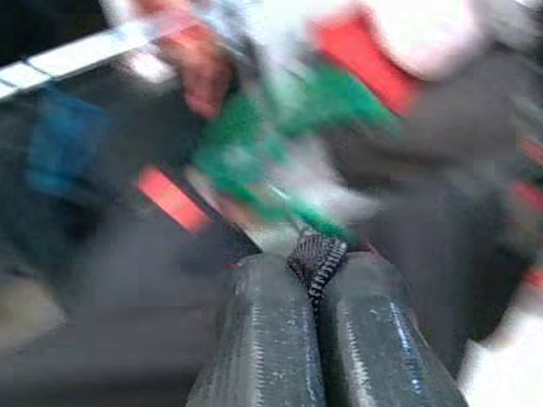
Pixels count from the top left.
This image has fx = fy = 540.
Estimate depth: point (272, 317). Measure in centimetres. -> Maybe 6.8 cm.
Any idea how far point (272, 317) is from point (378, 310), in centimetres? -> I'd say 1.4 cm.
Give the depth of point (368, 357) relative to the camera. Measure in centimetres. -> Roughly 6.2 cm from the viewpoint.
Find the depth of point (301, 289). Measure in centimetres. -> The depth is 7.8 cm.
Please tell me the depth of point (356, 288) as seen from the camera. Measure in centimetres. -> Approximately 7.1 cm.
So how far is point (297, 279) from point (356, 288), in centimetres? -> That's roughly 1.2 cm.
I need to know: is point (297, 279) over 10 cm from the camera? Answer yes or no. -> no
